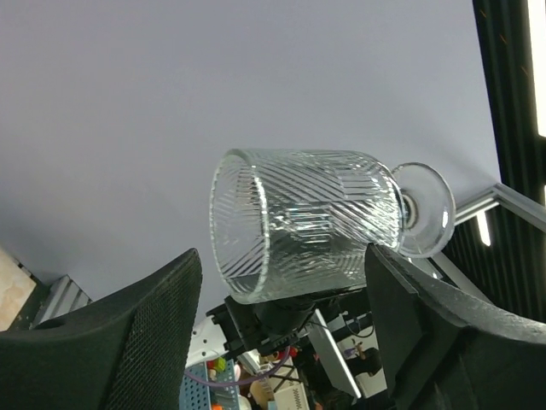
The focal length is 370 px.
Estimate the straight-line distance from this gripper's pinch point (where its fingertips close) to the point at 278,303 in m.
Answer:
0.209

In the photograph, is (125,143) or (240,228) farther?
(125,143)

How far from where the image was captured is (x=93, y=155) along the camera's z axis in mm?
672

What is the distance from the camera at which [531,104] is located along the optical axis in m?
2.140

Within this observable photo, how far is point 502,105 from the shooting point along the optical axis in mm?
2392

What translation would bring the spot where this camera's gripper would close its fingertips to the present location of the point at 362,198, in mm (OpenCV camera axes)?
(33, -22, 11)

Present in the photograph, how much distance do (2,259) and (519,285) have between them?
3951mm

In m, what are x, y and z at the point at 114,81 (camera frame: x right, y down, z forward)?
(-0.264, -0.206, 0.624)

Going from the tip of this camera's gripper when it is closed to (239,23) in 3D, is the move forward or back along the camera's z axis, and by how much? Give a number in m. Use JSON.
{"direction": "forward", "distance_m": 0.458}

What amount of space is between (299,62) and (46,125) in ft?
1.468

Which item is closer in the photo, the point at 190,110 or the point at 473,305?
the point at 473,305

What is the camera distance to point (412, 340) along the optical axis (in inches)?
3.64

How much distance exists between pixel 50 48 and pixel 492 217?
3650 millimetres

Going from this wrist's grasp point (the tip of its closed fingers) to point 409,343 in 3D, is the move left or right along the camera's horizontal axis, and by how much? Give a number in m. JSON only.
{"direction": "right", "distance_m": 0.030}

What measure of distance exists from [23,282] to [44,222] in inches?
4.54

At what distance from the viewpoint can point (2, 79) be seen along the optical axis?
0.599m

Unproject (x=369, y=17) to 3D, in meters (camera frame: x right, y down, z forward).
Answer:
(0.166, -0.321, 0.622)

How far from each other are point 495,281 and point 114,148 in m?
4.199

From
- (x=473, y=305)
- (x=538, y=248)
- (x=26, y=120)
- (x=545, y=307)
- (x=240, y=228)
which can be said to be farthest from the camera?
(x=545, y=307)

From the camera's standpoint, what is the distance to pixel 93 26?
586mm

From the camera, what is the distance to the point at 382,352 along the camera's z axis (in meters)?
0.121

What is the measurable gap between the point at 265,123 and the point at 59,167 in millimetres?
380

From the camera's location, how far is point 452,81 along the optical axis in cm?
69.0

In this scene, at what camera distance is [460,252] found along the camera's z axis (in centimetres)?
433.8

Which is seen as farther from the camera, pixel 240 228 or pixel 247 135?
pixel 247 135

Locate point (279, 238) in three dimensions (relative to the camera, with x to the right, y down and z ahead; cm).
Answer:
(0.3, 1.3, 14.5)

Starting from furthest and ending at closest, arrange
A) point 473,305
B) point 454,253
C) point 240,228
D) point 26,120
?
1. point 454,253
2. point 26,120
3. point 240,228
4. point 473,305
